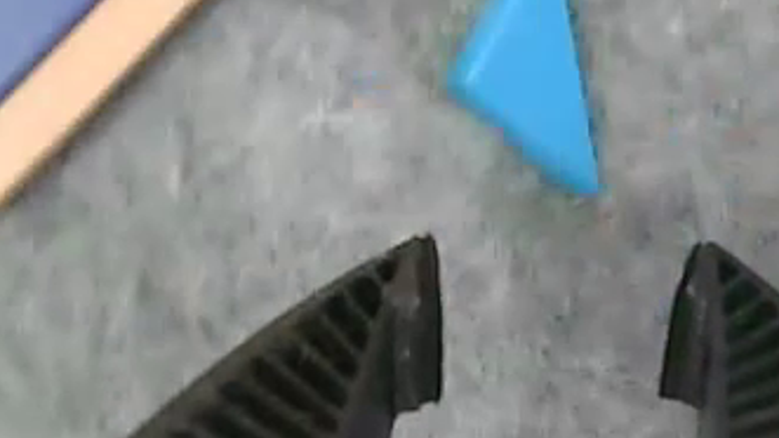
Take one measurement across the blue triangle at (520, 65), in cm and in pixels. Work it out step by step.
Actual size ≈ 2.4 cm
Edges: (449, 78), (579, 56)
Size in pixels = √((579 - 449)² + (78 - 56)²) = 132 px
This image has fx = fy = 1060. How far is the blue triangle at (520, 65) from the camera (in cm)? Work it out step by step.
Distance = focal length · actual size / size in pixels = 1060 · 2.4 / 132 = 19.3 cm
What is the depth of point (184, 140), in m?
0.18
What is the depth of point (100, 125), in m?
0.18
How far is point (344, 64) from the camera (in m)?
0.19
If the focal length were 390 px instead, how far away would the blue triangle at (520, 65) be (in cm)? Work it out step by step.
Distance = focal length · actual size / size in pixels = 390 · 2.4 / 132 = 7.1 cm
